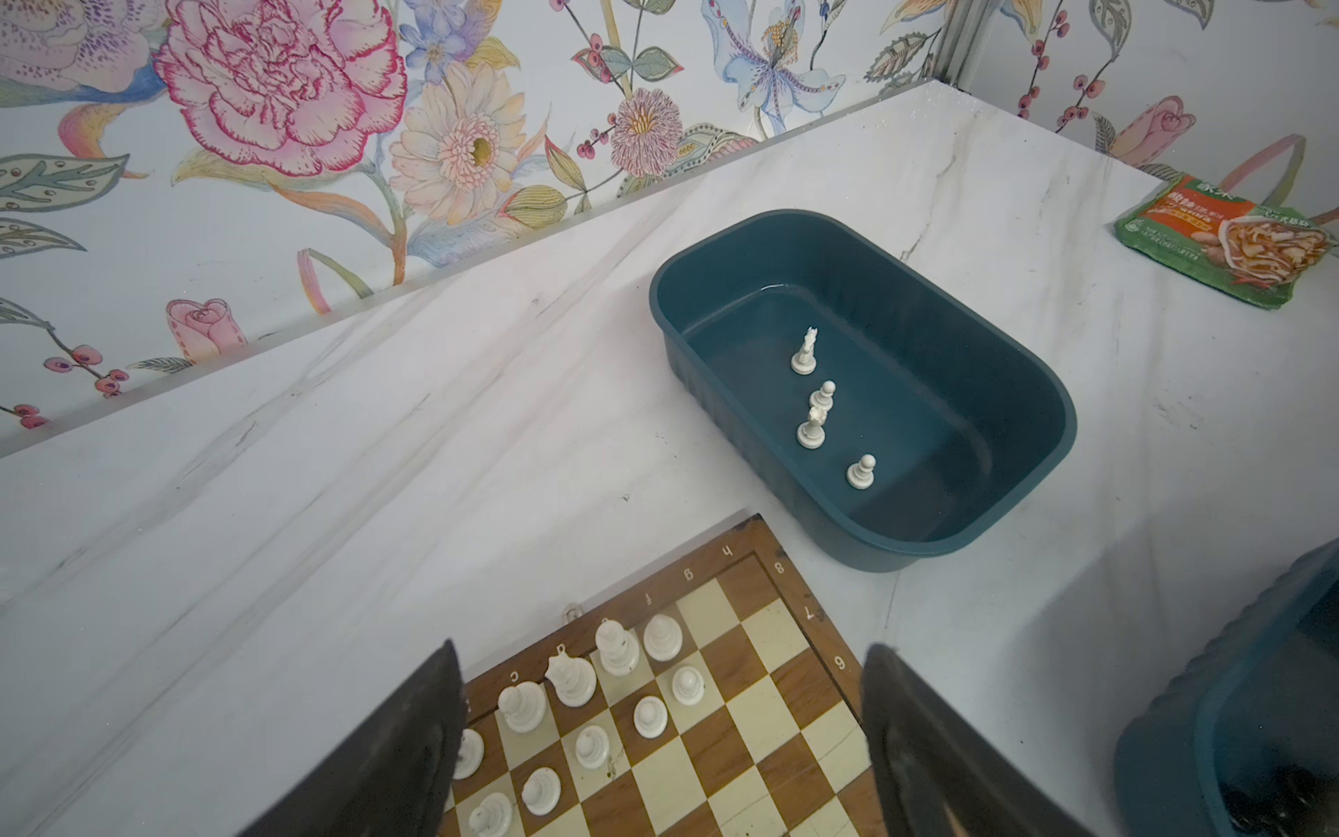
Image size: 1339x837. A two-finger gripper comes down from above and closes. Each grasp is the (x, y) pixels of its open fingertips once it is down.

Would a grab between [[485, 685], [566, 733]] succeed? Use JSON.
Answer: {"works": true}

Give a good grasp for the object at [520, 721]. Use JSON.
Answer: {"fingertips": [[492, 665], [560, 749]]}

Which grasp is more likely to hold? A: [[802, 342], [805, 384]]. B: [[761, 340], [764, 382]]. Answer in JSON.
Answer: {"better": "A", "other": "misses"}

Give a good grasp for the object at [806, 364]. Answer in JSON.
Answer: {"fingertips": [[765, 363], [842, 363]]}

